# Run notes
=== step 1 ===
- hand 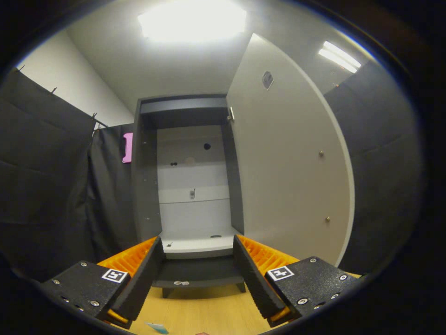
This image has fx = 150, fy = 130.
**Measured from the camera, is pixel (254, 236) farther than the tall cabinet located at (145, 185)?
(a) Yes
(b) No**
(b) No

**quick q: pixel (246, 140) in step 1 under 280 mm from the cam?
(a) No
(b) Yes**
(a) No

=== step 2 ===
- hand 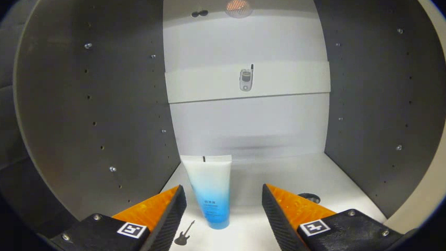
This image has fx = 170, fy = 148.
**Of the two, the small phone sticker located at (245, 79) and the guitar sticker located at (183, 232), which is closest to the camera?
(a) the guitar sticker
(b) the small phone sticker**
(a) the guitar sticker

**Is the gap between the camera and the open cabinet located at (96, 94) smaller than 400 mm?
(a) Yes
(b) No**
(a) Yes

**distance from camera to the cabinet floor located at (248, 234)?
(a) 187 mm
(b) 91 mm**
(a) 187 mm

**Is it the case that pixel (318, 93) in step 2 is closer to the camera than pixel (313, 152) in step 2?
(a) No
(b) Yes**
(b) Yes

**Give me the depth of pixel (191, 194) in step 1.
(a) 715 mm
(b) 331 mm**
(a) 715 mm

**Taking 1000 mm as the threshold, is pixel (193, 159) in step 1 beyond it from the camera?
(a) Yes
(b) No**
(b) No

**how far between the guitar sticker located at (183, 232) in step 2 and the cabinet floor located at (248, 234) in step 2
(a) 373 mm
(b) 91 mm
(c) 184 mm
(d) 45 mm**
(b) 91 mm

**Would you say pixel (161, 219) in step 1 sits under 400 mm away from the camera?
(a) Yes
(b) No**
(b) No

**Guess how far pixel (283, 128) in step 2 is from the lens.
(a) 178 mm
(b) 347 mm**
(b) 347 mm

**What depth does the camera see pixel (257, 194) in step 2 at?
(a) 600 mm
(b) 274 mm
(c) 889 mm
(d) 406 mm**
(b) 274 mm

